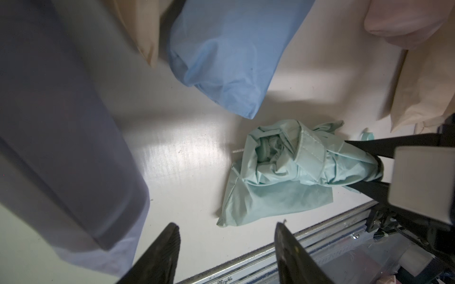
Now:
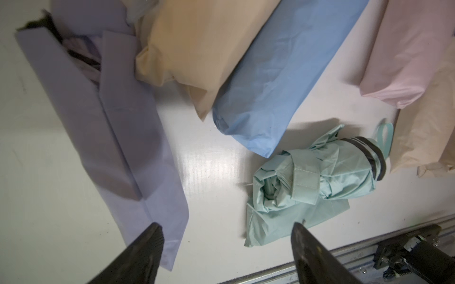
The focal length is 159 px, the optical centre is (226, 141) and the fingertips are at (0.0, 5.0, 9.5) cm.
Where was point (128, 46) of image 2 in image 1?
out of view
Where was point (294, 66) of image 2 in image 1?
out of view
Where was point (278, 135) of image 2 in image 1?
[263, 84]
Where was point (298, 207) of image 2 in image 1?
[288, 188]
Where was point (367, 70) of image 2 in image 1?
[373, 1]
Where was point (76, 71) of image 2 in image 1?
out of view
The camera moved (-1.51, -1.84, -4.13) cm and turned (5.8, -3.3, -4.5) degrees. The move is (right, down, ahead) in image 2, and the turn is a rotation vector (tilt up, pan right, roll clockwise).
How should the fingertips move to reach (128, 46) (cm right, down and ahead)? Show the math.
In image 1: out of view, so can't triangulate
Depth by eye ≈ 10.0 cm
Right of the camera ≈ -6.2 cm
Down from the camera ≈ -5.7 cm
Offset = (right, down, depth) − fingertips = (-6.2, -5.7, 10.0) − (0.0, 5.0, 9.5) = (-6.2, -10.7, 0.5) cm
Between the fingers? no
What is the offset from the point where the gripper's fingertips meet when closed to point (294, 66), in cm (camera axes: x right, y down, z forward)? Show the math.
In image 1: out of view, so can't triangulate
Depth by eye ≈ 12.8 cm
Right of the camera ≈ 5.5 cm
Down from the camera ≈ -5.7 cm
Offset = (right, down, depth) − fingertips = (5.5, -5.7, 12.8) − (0.0, 5.0, 9.5) = (5.5, -10.7, 3.3) cm
Between the fingers? no
